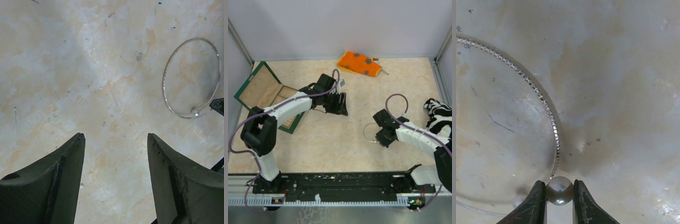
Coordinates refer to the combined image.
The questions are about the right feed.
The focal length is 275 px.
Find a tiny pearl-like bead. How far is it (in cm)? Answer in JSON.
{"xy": [559, 192], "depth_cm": 14.2}
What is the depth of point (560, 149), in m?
0.148
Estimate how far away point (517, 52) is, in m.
0.121
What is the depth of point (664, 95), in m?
0.120
